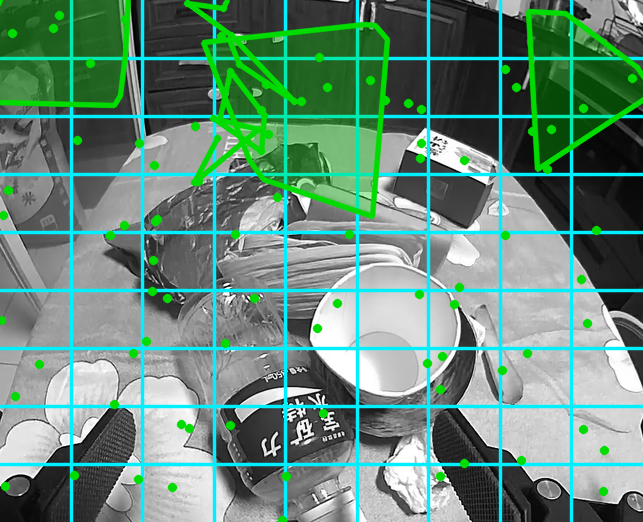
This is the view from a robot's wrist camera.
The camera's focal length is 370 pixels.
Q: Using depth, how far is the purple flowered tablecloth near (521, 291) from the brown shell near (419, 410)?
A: Approximately 7.9 in.
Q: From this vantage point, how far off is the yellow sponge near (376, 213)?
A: Approximately 10.7 in.
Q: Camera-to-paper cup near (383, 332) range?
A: Approximately 9.5 in.
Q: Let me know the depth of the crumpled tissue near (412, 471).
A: Approximately 7.5 in.
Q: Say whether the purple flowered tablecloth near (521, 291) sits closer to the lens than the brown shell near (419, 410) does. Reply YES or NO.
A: NO.
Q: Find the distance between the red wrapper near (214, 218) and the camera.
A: Approximately 11.8 in.
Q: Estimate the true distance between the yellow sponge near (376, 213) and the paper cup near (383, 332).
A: Approximately 3.4 in.
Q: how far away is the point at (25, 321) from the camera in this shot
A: Approximately 29.0 in.
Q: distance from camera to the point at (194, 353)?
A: Approximately 7.9 in.
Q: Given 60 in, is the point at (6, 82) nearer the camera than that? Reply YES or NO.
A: YES.
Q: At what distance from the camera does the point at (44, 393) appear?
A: Approximately 7.7 in.
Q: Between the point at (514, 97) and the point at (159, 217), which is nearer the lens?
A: The point at (159, 217).
